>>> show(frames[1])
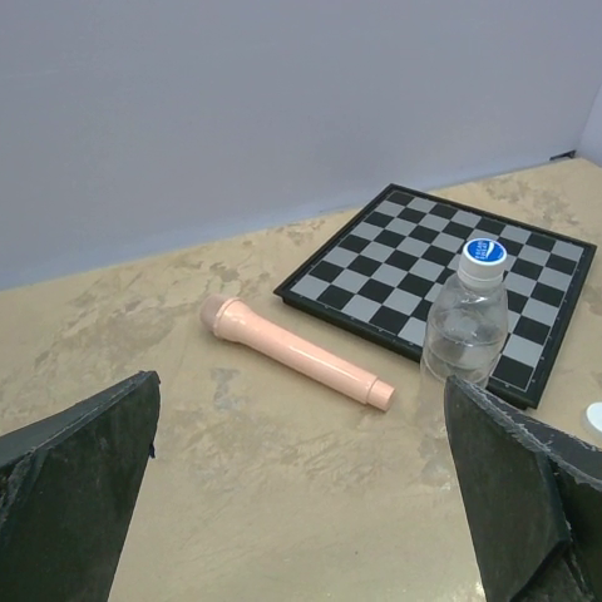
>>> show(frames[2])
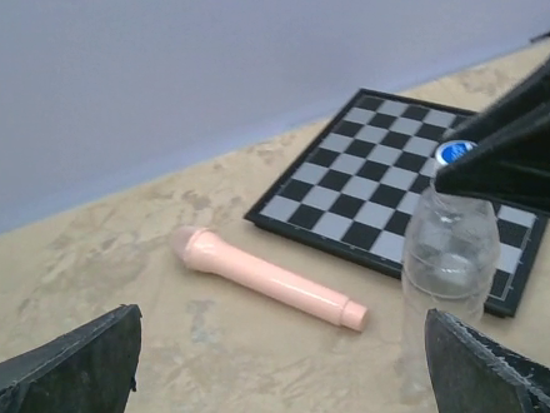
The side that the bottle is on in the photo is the right.
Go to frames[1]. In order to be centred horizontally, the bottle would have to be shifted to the left.
